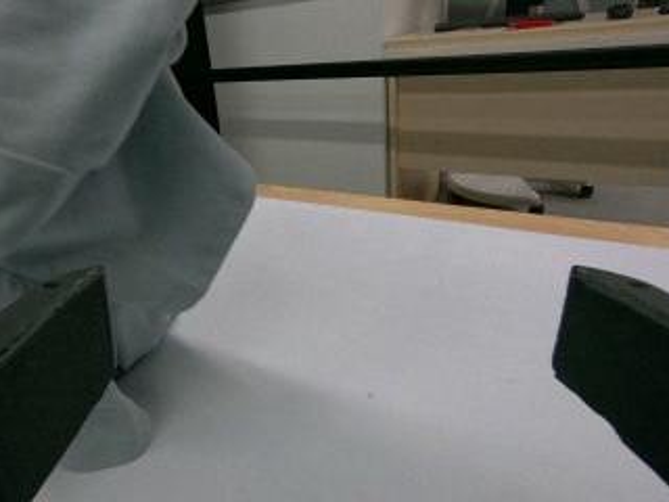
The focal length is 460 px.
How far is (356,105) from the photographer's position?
1.606 metres

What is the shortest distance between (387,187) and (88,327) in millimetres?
1658

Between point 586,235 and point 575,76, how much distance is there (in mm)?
1011

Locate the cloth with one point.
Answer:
[59, 147]

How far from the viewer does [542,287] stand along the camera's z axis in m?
0.377

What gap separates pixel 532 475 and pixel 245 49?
173.6 cm

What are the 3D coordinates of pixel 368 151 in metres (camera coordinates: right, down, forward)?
(0.121, -0.359, 1.662)

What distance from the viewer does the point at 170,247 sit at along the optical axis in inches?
8.97

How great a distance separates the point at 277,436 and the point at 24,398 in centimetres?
21.2

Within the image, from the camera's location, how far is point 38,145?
0.153 meters

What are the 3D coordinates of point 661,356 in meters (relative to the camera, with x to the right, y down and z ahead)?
(0.051, 0.016, 0.075)

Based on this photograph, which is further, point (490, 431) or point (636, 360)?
point (490, 431)

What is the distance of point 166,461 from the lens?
0.241 m

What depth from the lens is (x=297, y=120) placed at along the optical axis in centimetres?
172.2

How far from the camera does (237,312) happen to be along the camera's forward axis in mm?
366

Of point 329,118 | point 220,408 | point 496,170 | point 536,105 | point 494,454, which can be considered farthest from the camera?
point 329,118

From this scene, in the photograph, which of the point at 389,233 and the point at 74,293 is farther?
the point at 389,233

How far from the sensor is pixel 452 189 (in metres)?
2.067
